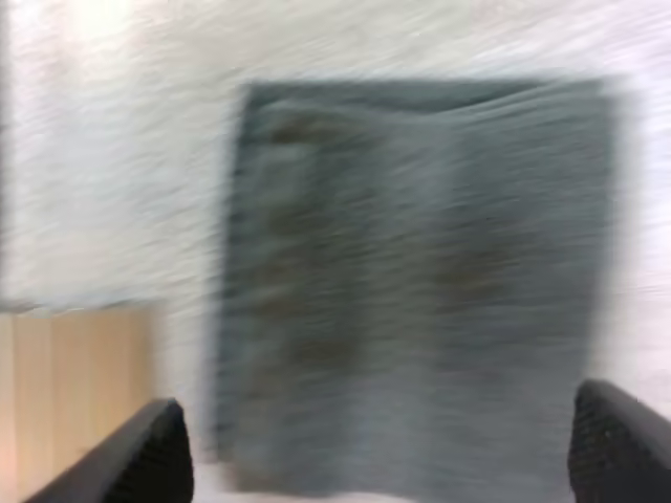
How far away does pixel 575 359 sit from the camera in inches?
9.32

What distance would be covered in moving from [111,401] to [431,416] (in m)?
0.14

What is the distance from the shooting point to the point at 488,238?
0.24 m

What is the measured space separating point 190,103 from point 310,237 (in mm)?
76

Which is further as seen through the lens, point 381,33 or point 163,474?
point 381,33

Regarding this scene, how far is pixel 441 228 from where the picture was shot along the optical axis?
0.799 ft

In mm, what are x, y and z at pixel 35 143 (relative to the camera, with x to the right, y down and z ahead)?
(-137, -52, 281)

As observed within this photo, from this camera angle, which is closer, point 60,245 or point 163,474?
point 163,474

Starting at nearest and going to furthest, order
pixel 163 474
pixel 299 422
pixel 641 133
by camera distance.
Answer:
pixel 163 474 → pixel 641 133 → pixel 299 422

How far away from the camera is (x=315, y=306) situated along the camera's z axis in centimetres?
25.3

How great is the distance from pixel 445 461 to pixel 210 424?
0.10 meters

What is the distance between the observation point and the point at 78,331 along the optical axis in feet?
0.91

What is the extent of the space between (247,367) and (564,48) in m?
0.17

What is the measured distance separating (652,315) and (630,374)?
23 millimetres

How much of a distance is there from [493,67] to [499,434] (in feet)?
0.45

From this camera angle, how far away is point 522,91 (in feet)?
0.77

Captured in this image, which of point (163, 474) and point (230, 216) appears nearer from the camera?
point (163, 474)

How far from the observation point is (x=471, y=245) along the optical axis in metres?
0.24

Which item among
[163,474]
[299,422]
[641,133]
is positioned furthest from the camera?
[299,422]

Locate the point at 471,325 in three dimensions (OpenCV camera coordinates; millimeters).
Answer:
(47, 24, 244)

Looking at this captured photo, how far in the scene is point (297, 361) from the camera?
258 millimetres

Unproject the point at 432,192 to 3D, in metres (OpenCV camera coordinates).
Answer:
(0.032, -0.027, 0.244)

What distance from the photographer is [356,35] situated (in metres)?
0.25
